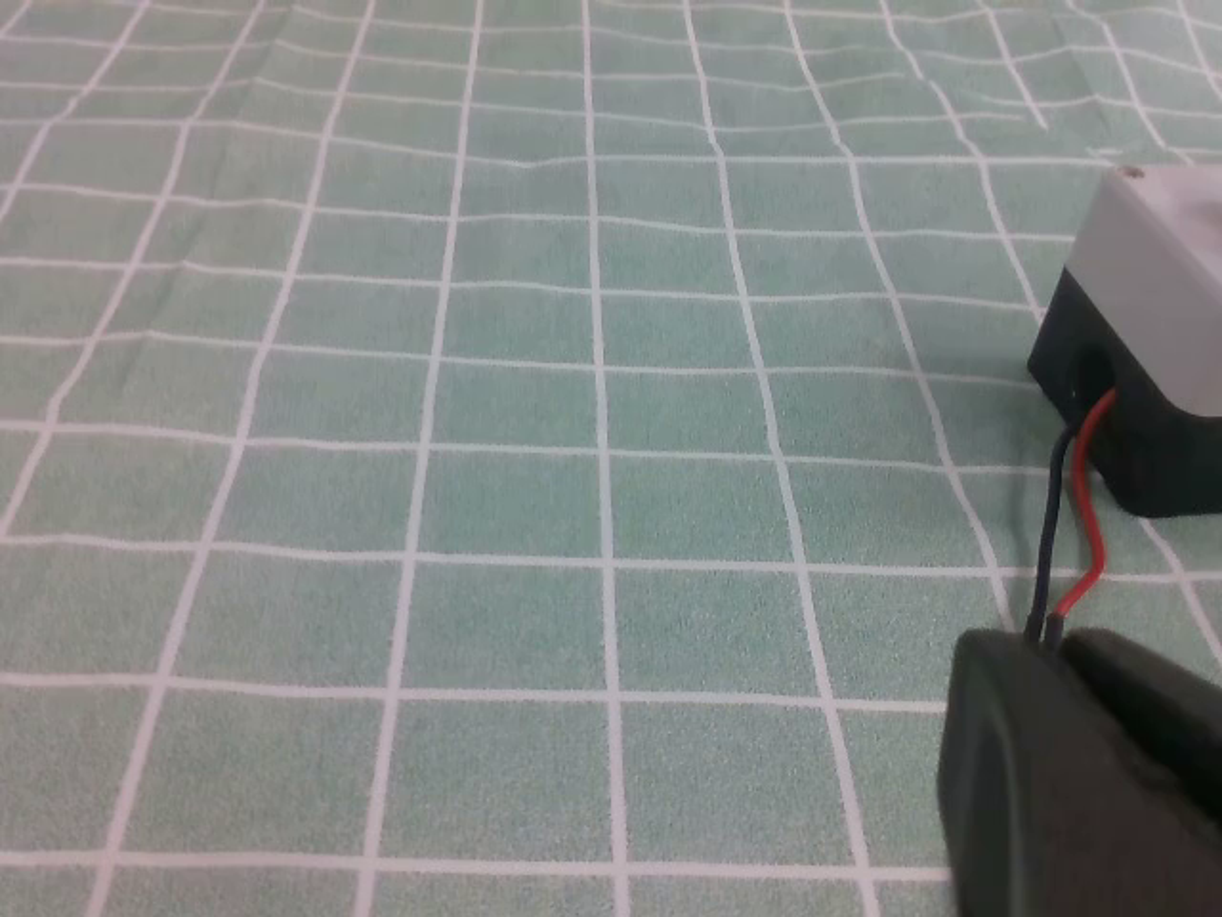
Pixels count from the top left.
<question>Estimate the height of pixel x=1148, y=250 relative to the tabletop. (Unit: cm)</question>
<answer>6 cm.</answer>
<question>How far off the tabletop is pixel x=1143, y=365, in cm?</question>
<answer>3 cm.</answer>
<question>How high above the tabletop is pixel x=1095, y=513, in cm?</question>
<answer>0 cm.</answer>
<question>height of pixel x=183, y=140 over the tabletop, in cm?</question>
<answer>0 cm.</answer>
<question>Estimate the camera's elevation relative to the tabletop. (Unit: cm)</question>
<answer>21 cm.</answer>
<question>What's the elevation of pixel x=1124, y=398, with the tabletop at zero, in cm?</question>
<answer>2 cm.</answer>
